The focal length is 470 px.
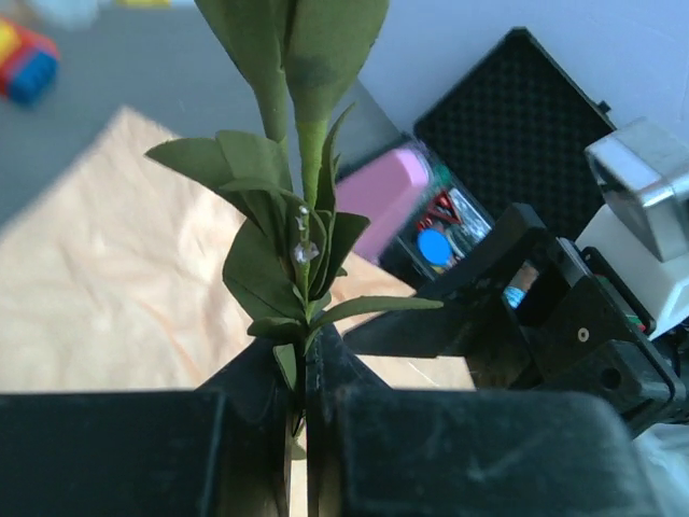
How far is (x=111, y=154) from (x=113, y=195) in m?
0.047

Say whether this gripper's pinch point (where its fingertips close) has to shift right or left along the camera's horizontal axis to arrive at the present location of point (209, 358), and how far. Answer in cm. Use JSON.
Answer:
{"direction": "left", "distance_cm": 11.4}

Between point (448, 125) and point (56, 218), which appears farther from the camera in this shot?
point (448, 125)

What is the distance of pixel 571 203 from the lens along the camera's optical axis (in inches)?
28.01

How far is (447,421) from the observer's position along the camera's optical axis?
0.110ft

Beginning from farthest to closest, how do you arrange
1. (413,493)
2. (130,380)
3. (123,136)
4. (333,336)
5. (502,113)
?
(502,113) → (123,136) → (130,380) → (333,336) → (413,493)

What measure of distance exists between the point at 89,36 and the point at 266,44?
61.1 centimetres

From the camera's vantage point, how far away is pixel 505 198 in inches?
29.41

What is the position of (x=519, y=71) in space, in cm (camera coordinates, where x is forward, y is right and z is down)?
(68.3, 24.8, -26.7)

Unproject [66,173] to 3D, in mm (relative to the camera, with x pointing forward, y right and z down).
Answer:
(449, -283, -86)

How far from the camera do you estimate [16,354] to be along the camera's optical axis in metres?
0.347

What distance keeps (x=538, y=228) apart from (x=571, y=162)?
53.4cm

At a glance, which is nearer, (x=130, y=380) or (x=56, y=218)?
(x=130, y=380)

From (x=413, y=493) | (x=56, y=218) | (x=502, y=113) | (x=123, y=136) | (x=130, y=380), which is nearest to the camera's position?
(x=413, y=493)

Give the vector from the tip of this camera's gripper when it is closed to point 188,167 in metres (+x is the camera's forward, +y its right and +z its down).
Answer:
(-0.051, -0.018, -0.038)

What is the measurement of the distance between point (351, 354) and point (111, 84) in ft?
1.875

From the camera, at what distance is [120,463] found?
0.098ft

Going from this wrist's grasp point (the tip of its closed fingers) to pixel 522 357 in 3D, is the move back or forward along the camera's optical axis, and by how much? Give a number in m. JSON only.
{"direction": "forward", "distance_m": 0.080}

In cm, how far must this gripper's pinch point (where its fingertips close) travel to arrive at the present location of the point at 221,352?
32.3

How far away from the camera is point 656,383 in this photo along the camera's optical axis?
164 millimetres

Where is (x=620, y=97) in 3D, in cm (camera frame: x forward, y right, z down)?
(67.5, 38.2, -22.4)

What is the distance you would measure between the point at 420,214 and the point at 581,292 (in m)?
0.461

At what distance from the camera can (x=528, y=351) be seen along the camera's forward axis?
0.226 metres

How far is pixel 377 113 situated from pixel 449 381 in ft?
1.675

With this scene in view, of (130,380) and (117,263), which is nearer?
(130,380)

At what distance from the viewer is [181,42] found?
650 mm

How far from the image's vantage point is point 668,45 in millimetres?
628
